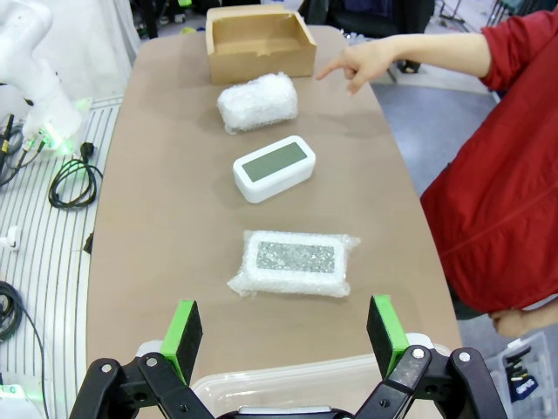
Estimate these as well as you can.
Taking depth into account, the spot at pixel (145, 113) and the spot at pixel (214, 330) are 489mm apart.
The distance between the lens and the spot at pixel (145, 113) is 641mm.
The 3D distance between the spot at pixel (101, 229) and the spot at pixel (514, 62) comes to 824mm.
